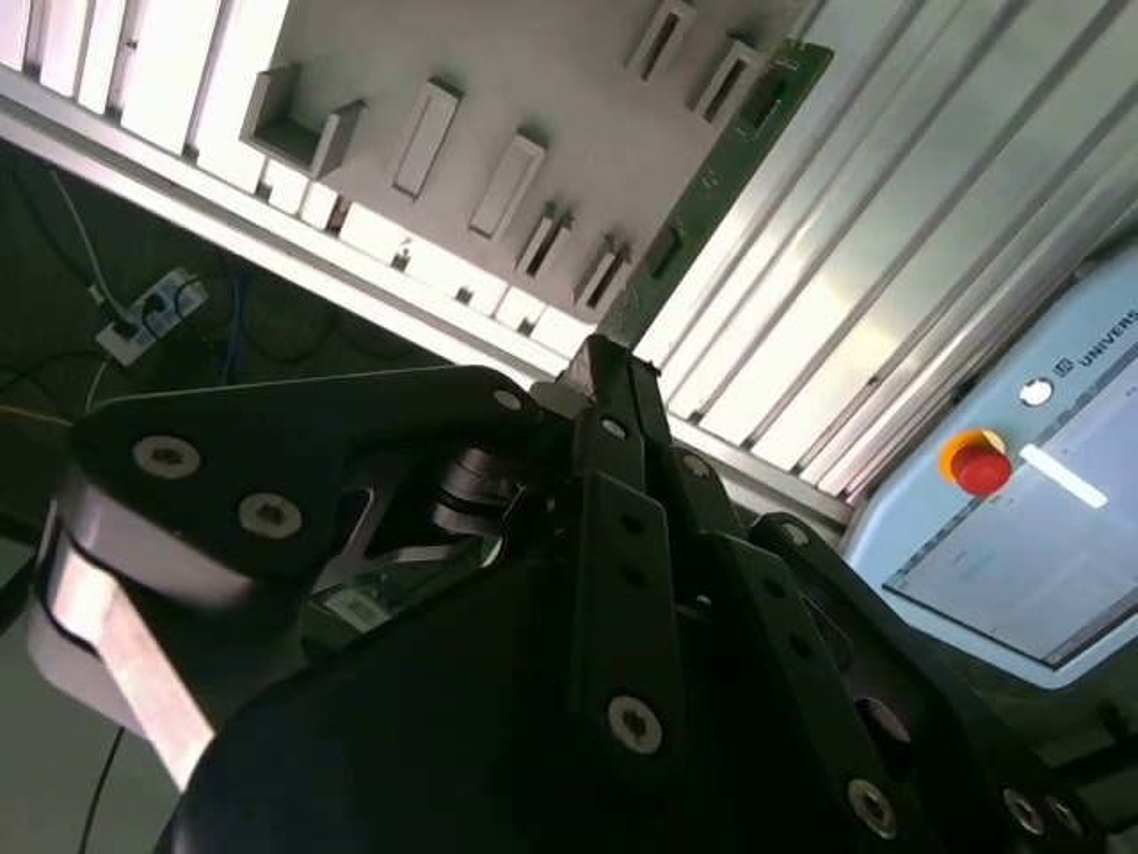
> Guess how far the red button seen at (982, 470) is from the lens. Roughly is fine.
It's roughly 39 centimeters from the lens.
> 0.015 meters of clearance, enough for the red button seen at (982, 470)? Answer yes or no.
No
